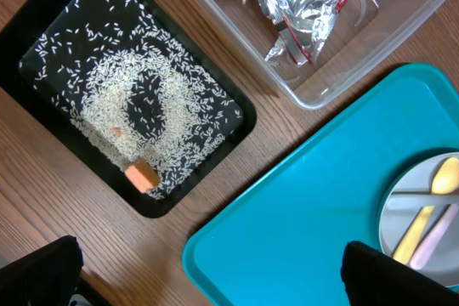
Fingertips to the orange cube near (140, 173): how far? Answer in cm. Return JSON.

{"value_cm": 24.1}

Project the fingertip-to-black tray near (36, 15) vector onto the approach axis: how long is it? Answer in cm. Return JSON.

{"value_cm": 27.3}

how much do i slide the jaws over and up or down so they're lined up on the black tray near (36, 15)
Answer in cm. Return JSON. Positive means left and down.

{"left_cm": 19.8, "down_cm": -7.6}

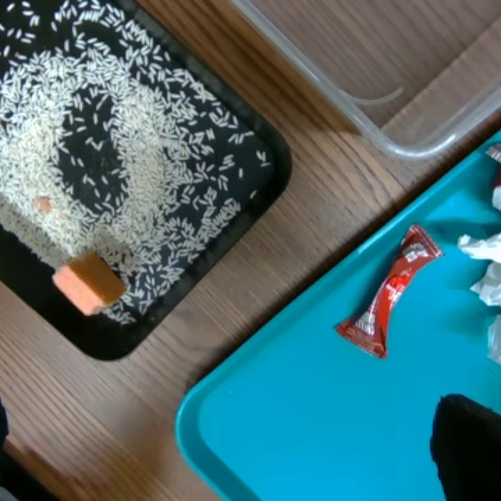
Fingertips to the small red packet near (365, 329): how far? Answer in cm. Return JSON.

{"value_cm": 21.4}

Project the fingertip-to-orange cube near (86, 280) vector onto the approach axis: how long is it? Answer in cm. Return JSON.

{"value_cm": 18.0}

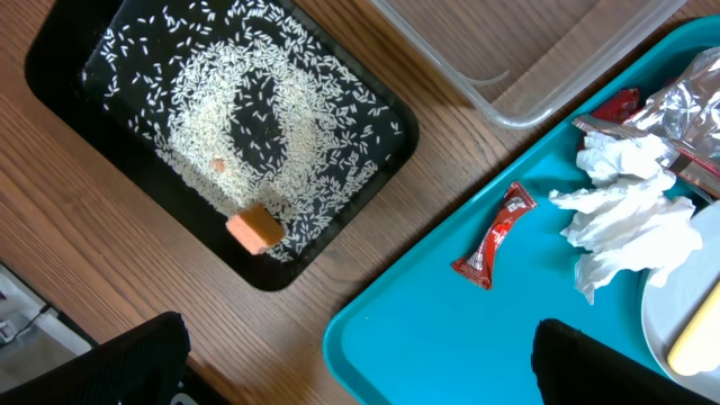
Fingertips to the small red packet near (474, 268): how far? Answer in cm. Return JSON.

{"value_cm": 21.7}

Project the fingertip-to-orange cube near (253, 226) vector onto the approach axis: how long is it? Answer in cm. Return JSON.

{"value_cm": 18.1}

